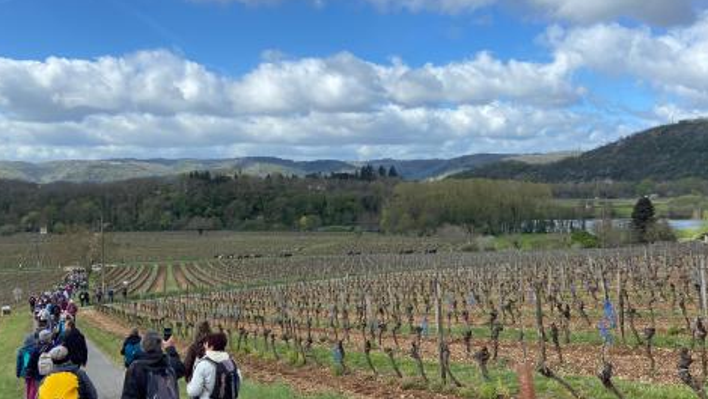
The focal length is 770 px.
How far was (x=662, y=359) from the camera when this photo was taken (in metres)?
15.9

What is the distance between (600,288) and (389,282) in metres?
16.3

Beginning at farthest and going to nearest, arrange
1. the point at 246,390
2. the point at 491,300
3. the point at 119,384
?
the point at 491,300, the point at 119,384, the point at 246,390

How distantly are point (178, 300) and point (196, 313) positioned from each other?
9657 millimetres

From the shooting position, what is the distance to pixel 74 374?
8.48 metres

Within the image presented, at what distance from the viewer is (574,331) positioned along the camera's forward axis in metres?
22.9

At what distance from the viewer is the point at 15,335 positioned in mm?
36729

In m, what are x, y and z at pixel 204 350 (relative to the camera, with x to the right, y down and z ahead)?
(-1.92, 1.94, 9.99)

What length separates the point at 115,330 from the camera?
35.4 meters

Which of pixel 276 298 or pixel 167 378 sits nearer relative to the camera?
pixel 167 378

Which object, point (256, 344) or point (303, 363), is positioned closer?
point (303, 363)

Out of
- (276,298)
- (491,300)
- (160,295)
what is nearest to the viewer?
(491,300)

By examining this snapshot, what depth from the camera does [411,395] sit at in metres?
14.2

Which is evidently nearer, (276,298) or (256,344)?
(256,344)

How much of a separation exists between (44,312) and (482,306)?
18.0 m

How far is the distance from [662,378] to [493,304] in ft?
64.9

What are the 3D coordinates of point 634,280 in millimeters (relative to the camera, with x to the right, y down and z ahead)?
(12247, 3551, 32796)

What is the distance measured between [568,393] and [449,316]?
19.2m

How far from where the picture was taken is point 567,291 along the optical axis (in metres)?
35.9

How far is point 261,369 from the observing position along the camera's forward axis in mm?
20645

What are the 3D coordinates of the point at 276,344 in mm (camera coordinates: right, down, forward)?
(-2669, 5003, 26694)

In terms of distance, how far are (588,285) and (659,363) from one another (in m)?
18.2

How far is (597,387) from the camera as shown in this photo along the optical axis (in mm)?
12572
